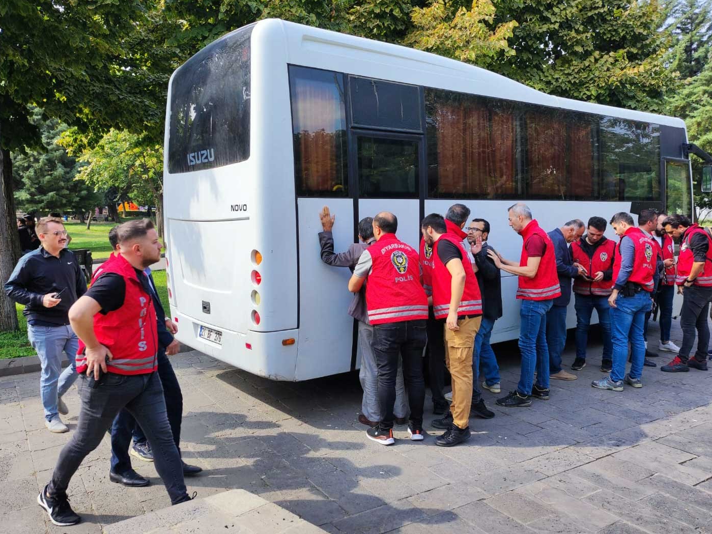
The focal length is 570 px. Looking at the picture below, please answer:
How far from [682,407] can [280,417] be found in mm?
4186

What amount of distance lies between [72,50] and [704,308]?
31.0 ft

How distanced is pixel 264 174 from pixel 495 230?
3120 millimetres

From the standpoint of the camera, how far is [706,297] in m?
7.27

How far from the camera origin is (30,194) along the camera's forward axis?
33417 mm

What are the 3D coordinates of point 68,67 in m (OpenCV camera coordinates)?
(-4.45, -3.08, 8.80)

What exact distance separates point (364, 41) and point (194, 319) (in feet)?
11.1

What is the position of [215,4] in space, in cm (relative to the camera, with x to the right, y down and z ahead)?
(-274, -512, 1112)

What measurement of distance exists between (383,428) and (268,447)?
3.33ft

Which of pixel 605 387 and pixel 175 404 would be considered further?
pixel 605 387

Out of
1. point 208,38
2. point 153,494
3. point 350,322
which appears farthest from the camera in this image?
point 208,38

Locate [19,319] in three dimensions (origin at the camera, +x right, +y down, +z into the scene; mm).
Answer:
(-5772, 901, 9715)

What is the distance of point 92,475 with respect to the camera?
4.35 metres

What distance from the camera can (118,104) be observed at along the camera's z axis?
10981 millimetres

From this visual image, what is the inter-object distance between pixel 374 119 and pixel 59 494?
4.17m

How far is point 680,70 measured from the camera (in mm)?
35180

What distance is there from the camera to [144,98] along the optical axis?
11.2 meters

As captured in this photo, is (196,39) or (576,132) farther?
(196,39)

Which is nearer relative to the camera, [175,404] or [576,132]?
[175,404]

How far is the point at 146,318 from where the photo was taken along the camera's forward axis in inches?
139

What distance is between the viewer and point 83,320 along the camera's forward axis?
10.3ft

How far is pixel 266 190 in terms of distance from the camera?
504cm

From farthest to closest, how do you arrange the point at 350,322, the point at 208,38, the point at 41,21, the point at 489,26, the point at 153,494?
the point at 489,26 > the point at 208,38 > the point at 41,21 > the point at 350,322 > the point at 153,494
